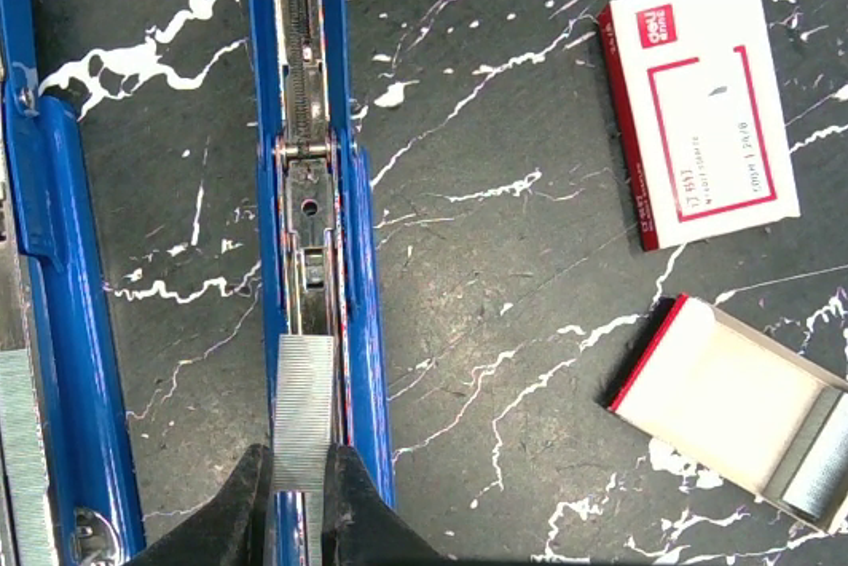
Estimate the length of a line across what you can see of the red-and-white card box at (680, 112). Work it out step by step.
Physical size: about 4.1 cm
Opposite edges: (618, 125), (778, 94)
Size in pixels = sqrt((778 - 618)^2 + (125 - 94)^2) = 163 px
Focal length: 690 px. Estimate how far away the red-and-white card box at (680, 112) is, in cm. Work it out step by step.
Distance = focal length * physical size / size in pixels = 690 * 4.1 / 163 = 17.4 cm
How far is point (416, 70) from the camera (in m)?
0.198
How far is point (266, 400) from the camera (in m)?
0.208
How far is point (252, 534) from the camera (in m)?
0.101
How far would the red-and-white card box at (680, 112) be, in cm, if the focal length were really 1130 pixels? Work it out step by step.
Distance = focal length * physical size / size in pixels = 1130 * 4.1 / 163 = 28.4 cm
